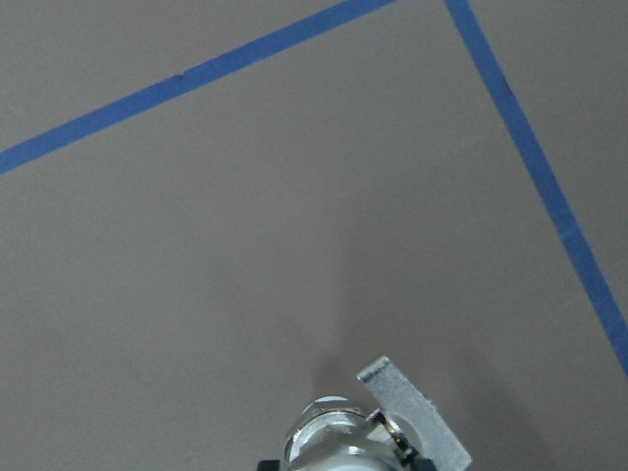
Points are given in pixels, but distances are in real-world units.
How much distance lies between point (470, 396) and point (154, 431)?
0.478 ft

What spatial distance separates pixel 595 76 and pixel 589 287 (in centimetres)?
10.1

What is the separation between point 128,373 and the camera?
0.692ft

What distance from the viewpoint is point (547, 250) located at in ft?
0.69

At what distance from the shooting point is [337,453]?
0.482 feet

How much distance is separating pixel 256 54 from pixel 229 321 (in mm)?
128

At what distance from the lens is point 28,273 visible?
0.21 metres

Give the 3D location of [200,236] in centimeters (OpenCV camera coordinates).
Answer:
(-5.3, 0.0, 21.4)

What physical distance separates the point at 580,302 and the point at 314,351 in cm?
12.5

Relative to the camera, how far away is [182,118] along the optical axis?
0.22m

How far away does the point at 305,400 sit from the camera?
0.686 feet

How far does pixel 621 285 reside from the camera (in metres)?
0.21

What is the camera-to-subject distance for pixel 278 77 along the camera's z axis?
21.9 cm

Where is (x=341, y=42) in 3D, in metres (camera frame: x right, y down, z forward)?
(0.013, -0.094, 0.219)

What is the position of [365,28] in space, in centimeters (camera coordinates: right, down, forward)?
(2.5, -10.1, 22.0)

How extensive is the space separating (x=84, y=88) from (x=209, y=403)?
0.16m

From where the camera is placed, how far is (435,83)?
8.56 inches

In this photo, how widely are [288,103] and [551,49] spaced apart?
0.422ft
